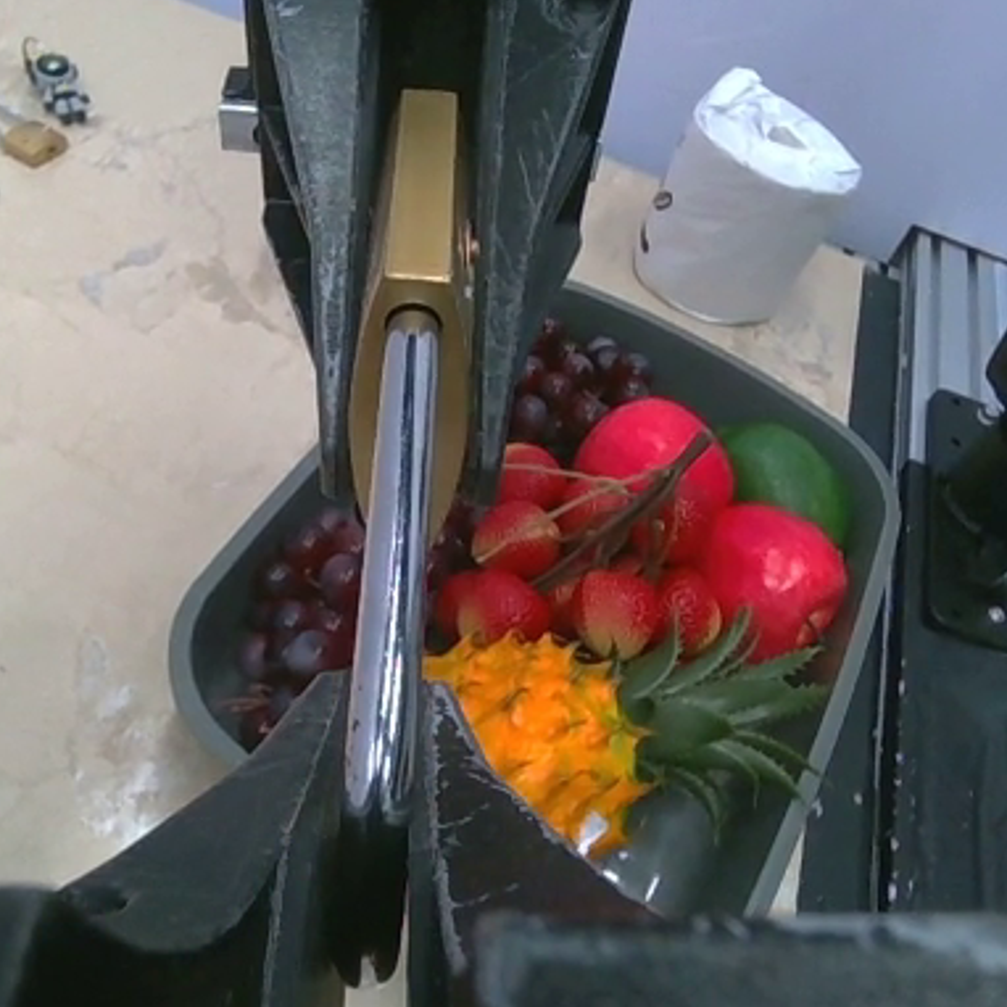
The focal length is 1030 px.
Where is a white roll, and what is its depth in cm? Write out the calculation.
Pixel: (757, 180)
Edges: (680, 306), (797, 110)
Size in the image = sqrt((797 - 680)**2 + (306 - 110)**2) = 228 px
True size ~ 14.0 cm
Distance = focal length * true size / size in the image = 1030 * 14.0 / 228 = 63.2 cm
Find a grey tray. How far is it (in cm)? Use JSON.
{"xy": [670, 865], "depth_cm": 43.2}
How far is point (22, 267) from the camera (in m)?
0.587
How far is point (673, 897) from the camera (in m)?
0.424
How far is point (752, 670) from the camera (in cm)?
42.3
